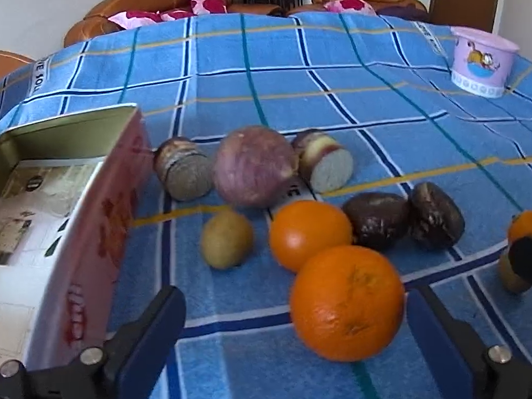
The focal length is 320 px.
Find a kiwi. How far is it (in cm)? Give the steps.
Position in the image: (226, 241)
Edge pixels: (205, 261), (247, 219)
Size in the image = sqrt((247 - 205)**2 + (261 - 219)**2) = 59 px
Physical size ~ 2.9 cm
Depth = focal length * physical size / size in the image = 320 * 2.9 / 59 = 15.7 cm
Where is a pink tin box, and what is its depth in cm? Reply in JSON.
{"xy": [72, 312], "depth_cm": 10.0}
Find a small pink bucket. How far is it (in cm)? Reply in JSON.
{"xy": [483, 58], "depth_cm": 34.3}
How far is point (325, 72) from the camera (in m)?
0.38
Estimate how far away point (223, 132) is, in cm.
25.5
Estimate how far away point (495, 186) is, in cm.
21.1
